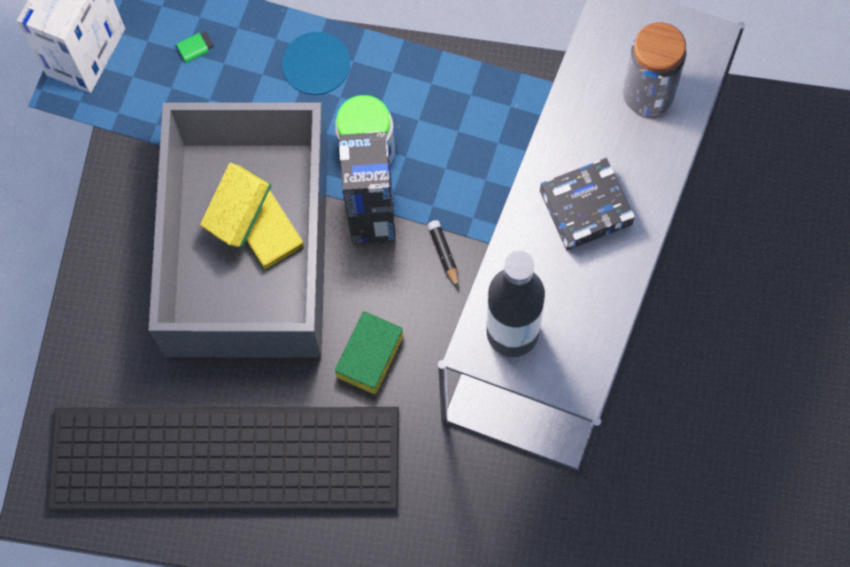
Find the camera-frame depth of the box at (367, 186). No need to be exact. Approx. 2.0m.
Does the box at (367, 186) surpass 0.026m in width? Yep.
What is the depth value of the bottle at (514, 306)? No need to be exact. Approx. 1.7m.
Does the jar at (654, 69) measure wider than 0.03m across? Yep.
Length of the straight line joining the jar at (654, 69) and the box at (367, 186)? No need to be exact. Approx. 0.4m.
